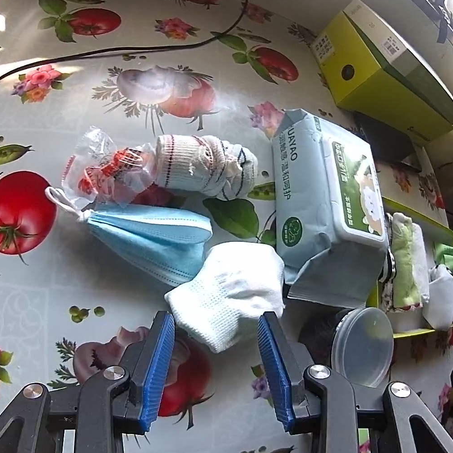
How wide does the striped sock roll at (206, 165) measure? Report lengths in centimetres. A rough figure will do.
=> I'd put it at 4 centimetres.
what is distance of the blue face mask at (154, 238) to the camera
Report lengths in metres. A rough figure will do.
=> Roughly 0.18 metres.
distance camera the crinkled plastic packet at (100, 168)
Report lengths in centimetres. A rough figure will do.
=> 18 centimetres, roughly.
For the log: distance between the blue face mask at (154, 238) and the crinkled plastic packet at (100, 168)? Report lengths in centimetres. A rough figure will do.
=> That's roughly 6 centimetres.
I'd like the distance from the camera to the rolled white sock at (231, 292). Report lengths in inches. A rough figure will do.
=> 7 inches.
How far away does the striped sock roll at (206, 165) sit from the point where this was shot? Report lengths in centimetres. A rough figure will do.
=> Roughly 19 centimetres.
